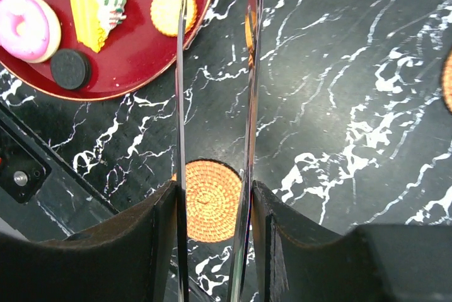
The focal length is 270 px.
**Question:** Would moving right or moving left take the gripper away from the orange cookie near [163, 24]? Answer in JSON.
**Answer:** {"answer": "right"}

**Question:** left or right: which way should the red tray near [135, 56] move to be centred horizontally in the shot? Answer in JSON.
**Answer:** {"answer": "right"}

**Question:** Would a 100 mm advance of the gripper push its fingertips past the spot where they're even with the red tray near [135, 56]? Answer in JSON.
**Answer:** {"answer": false}

